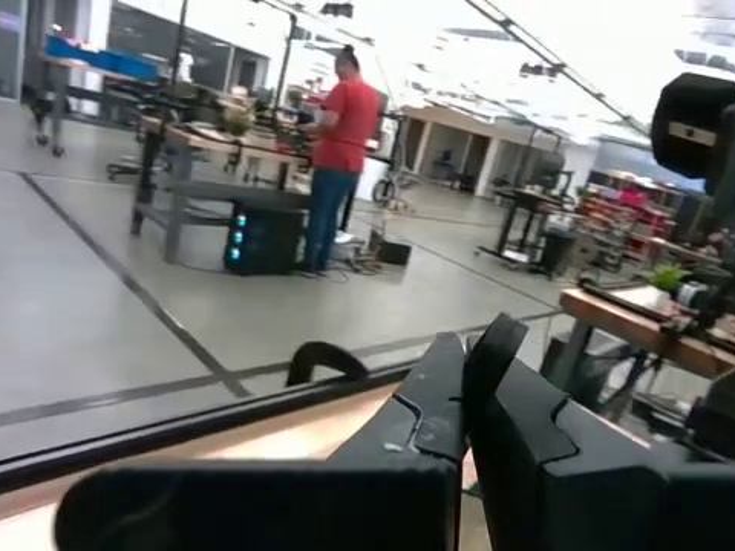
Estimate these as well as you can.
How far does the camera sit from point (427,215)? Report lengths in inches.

223.8in or so.

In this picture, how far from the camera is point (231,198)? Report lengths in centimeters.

That's 334.9cm.

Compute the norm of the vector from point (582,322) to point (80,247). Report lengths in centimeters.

I get 294.4cm.

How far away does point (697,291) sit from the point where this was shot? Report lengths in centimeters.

Around 142.4cm.

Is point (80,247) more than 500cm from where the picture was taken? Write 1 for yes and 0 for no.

0

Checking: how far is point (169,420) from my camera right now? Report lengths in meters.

0.469m.

